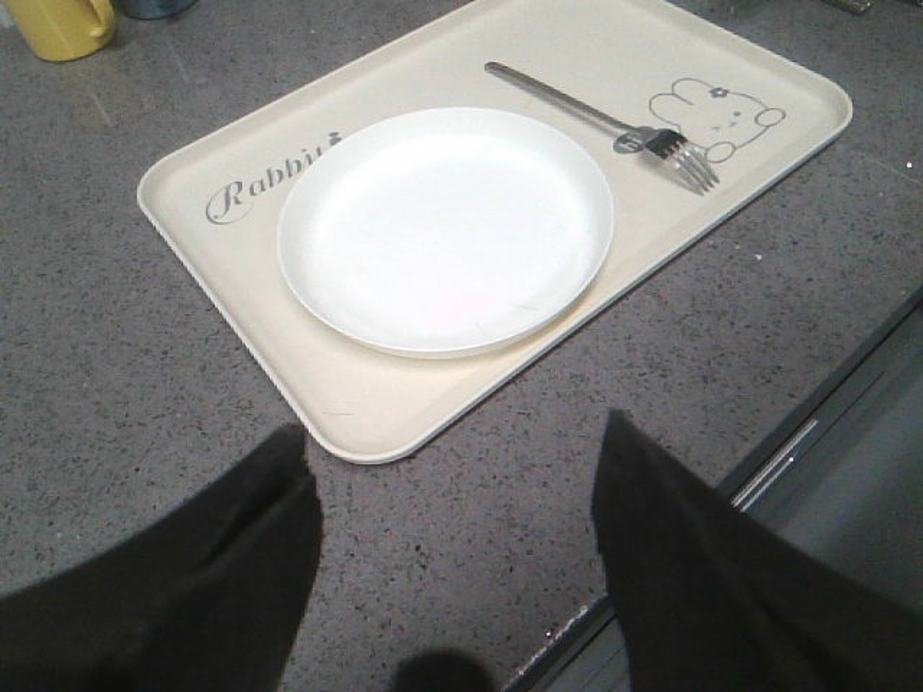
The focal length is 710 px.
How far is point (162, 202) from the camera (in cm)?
43.6
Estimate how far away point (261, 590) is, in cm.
8.8
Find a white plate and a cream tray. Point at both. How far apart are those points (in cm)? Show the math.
White plate: at (443, 228), depth ≈ 40.1 cm
Cream tray: at (260, 218), depth ≈ 42.4 cm
Offset in the image plane ≈ 11.0 cm
Depth offset = 42.4 - 40.1 = 2.3 cm
Distance = sqrt(offset in the image plane^2 + depth offset^2) = sqrt(11.0^2 + 2.3^2) = 11.2 cm
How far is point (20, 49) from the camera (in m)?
0.57
